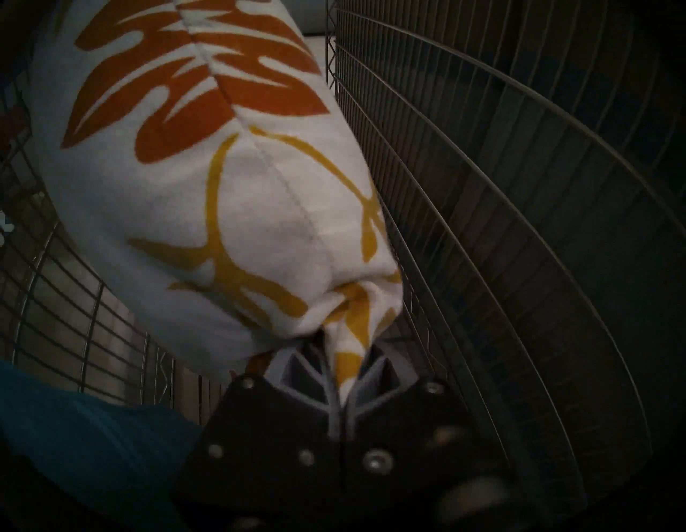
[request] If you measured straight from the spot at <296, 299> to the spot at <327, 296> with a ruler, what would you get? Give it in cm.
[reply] 1.0 centimetres or so.
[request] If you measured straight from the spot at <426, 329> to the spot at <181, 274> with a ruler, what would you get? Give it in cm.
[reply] 35.7 centimetres or so.
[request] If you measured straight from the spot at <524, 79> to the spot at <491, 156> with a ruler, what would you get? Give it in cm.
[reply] 6.4 centimetres or so.
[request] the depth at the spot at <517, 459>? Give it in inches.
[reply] Approximately 8.1 inches.
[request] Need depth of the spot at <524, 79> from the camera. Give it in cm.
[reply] 14.5 centimetres or so.
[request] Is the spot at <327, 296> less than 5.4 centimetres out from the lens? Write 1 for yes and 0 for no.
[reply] 0
